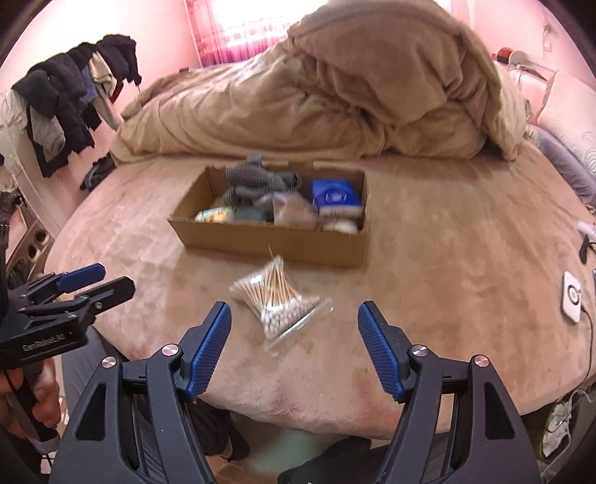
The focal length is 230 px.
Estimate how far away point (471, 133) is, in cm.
37.7
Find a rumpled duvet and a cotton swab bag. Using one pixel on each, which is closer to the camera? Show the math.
Rumpled duvet: pixel (335, 93), depth ≈ 39.9 cm
Cotton swab bag: pixel (277, 298), depth ≈ 23.7 cm
Compare the depths: 23.7 < 39.9
Answer: cotton swab bag
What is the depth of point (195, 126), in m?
0.491
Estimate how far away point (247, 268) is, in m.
0.293
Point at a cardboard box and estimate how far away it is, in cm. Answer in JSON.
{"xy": [275, 242], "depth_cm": 26.4}
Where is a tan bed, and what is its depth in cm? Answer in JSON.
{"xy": [447, 253], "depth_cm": 26.7}
